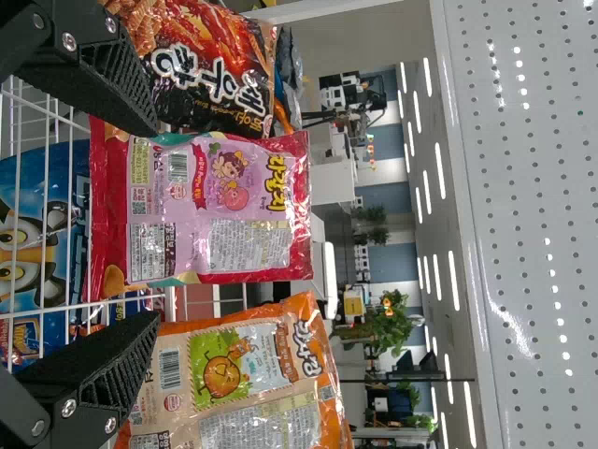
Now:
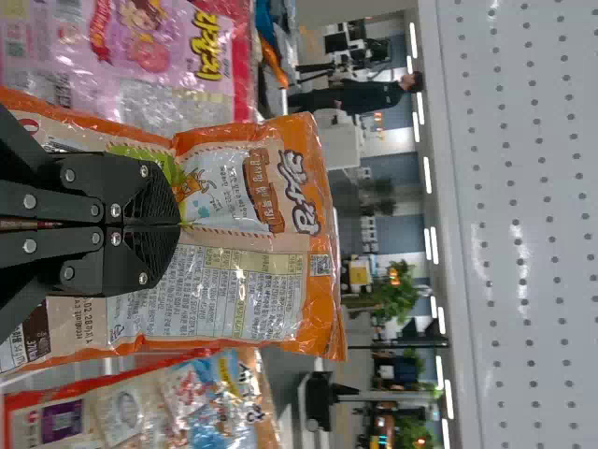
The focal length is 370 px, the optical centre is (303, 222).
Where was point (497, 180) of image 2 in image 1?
[518, 303]
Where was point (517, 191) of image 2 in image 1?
[534, 314]
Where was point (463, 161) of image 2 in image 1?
[490, 287]
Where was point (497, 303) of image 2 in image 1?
[522, 407]
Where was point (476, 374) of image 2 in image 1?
out of view
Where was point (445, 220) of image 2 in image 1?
[476, 335]
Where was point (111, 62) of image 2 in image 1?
[206, 208]
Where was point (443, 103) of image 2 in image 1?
[472, 238]
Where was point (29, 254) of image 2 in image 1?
on the gripper
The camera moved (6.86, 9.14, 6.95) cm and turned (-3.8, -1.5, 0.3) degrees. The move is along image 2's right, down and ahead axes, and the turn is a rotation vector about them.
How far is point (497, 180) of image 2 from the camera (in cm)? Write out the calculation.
In image 1: (518, 303)
Lens distortion: small
Corrected for the turn = (518, 303) rotated by (3.8, 1.5, -0.3) degrees = (529, 278)
Parallax in y = 278 - 180 = 98 px
Pixels from centre = 278 - 222 = 56 px
Depth = (focal length * move down - pixels from centre * move ahead) / parallax = (370 * 9.14 - 56 * 6.95) / 98 = (3381.8 - 389.2) / 98 = 2992.6 / 98 = 30.5 cm
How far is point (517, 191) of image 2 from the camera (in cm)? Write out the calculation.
In image 1: (534, 314)
Lens distortion: small
Corrected for the turn = (534, 314) rotated by (3.8, 1.5, -0.3) degrees = (545, 288)
Parallax in y = 288 - 191 = 97 px
Pixels from centre = 288 - 222 = 66 px
Depth = (focal length * move down - pixels from centre * move ahead) / parallax = (370 * 9.14 - 66 * 6.95) / 97 = (3381.8 - 458.7) / 97 = 2923.1 / 97 = 30.1 cm
